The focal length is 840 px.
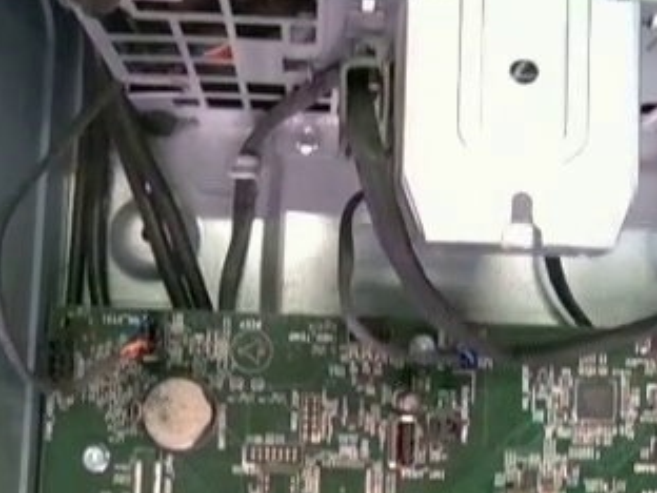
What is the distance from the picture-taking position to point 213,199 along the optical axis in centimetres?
27.2

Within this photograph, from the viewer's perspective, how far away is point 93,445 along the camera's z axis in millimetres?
241

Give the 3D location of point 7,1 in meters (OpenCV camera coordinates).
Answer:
(-0.082, -0.062, 0.219)

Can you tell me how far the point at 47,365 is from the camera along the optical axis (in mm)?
239

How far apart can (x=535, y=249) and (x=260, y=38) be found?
8.8 cm

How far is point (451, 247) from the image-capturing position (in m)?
0.174

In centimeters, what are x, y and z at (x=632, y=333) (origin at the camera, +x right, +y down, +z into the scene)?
(8.8, 2.6, 24.2)

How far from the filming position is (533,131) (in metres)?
0.174

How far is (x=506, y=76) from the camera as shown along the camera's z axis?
176mm

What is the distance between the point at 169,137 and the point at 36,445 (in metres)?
0.106

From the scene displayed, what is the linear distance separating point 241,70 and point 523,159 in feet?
0.303

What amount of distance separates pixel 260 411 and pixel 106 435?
0.046 m

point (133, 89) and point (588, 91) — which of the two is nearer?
point (588, 91)

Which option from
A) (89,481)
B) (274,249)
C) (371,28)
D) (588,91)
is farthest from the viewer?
(274,249)

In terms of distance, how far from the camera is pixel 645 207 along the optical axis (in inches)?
10.68

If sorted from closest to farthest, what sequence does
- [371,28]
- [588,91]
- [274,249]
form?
[588,91], [371,28], [274,249]

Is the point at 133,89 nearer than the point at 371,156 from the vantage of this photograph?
No

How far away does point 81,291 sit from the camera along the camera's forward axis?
260 mm

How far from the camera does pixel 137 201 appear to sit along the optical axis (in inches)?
10.30

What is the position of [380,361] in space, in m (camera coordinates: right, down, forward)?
(0.015, 0.034, 0.248)

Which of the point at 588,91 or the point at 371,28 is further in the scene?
the point at 371,28

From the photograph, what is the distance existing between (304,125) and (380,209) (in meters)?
0.097
